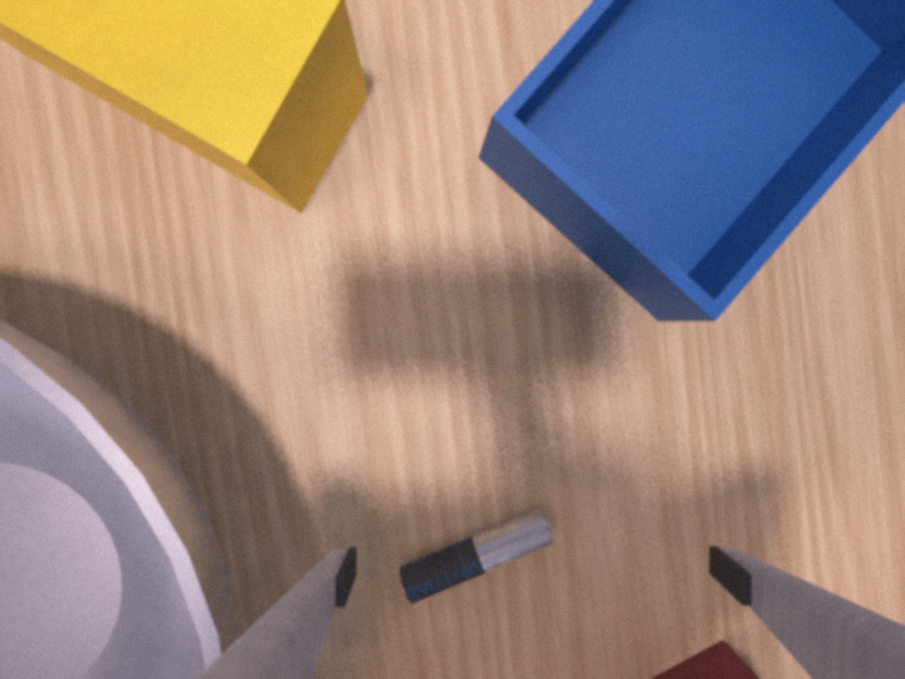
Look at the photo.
Query: How much does the wrist need to advance for the fingertips to be even with the battery @ (475, 556)? (in mm) Digits only.
Result: 24
Query: How much does the wrist need to advance for the fingertips to be even with the tray @ (696, 133)? (in mm) Digits only.
Result: 34
Query: How much does the wrist need to advance for the fingertips to be even with the spot at pixel (883, 87)? (in mm) Digits only.
Result: 16
Query: How much does the wrist need to advance for the fingertips to be even with the spot at pixel (321, 155)? (in mm) Digits only.
Result: 21
Query: How much does the wrist need to advance for the fingertips to be even with the spot at pixel (576, 673)? (in mm) Digits only.
Result: 36
Query: In this image, is the block @ (213, 76) less than 80 mm from the tips of the fingers?
Result: No.
Query: Am I supposed to move up or down in my camera frame to point at the tray @ (696, 133)?
Result: up
Query: Say the move that gets the fingers lined up with the spot at pixel (321, 155). (in mm) Digits only. Count right and up as positive.
Result: -54, +100
